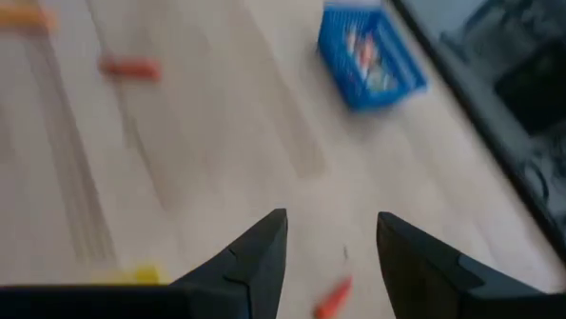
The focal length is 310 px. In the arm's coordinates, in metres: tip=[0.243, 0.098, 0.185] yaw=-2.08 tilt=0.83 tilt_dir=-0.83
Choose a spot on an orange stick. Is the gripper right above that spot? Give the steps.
Orange stick: at (328, 307)
Spot straight below the gripper: (245, 273)
Gap right in the image ≈ 0.081 m
Gap up in the image ≈ -0.028 m
Image right, in the arm's axes = (cos(yaw), sin(yaw)) = (cos(-2.08), sin(-2.08)) = (-0.487, -0.873)
Image up, in the arm's axes = (-sin(yaw), cos(yaw)) = (0.873, -0.487)
Move = gap right * image right + gap up * image up = 0.081 * (-0.487, -0.873) + (-0.028) * (0.873, -0.487) = (-0.064, -0.057) m
New position = tip + move = (0.243, 0.098) + (-0.064, -0.057) = (0.179, 0.041) m
Length of the move = sqrt((-0.064)^2 + (-0.057)^2) = 0.086 m
Lined up (within 0.02 m)? 0.086 >= 0.02, so no
